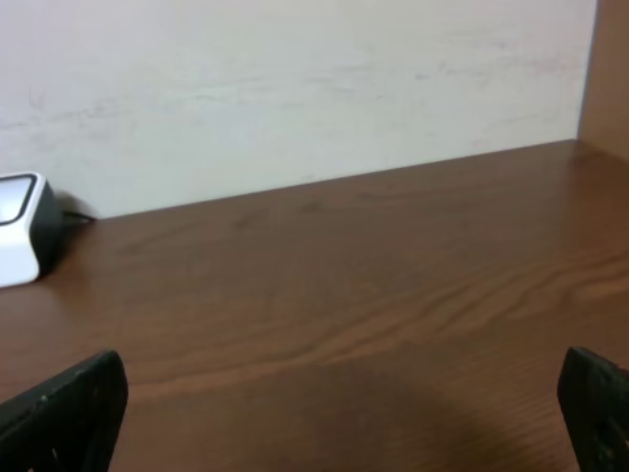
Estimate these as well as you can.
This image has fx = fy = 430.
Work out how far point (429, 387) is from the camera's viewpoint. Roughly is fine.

Close to 11 inches.

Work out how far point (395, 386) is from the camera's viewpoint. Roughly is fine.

Close to 11 inches.

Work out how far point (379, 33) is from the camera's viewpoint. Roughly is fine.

Close to 21 inches.

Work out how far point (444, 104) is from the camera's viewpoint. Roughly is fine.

Close to 23 inches.

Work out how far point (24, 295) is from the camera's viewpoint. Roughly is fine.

Close to 18 inches.

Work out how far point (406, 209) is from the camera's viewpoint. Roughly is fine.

Close to 20 inches.

